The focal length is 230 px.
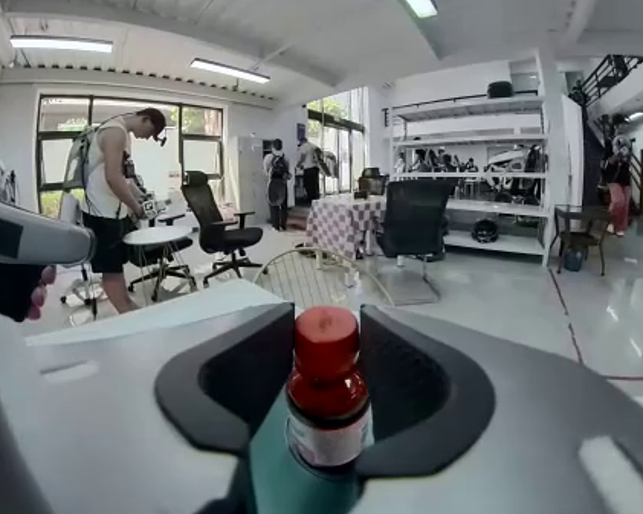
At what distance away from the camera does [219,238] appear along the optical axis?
2011 mm

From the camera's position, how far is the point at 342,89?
338.0cm

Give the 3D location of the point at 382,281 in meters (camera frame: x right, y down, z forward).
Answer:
(0.584, 0.247, 2.216)

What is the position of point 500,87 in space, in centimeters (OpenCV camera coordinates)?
(205.1, -178.1, 169.6)

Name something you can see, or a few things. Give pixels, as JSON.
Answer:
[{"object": "bottle", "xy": [329, 403]}]

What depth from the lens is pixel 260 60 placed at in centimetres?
233.1

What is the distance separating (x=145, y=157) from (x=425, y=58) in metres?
4.921

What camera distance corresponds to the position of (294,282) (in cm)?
229.5

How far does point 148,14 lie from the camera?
119.4 cm

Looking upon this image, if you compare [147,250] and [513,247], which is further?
[513,247]

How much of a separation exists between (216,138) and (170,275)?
3292 mm

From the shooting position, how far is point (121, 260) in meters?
1.361

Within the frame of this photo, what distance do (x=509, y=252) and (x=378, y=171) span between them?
2.293 meters

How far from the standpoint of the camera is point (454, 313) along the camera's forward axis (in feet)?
5.365

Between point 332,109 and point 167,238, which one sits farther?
point 332,109

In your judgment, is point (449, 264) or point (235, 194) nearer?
point (449, 264)

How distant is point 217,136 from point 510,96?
4976 millimetres

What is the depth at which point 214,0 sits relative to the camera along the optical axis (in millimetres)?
1262
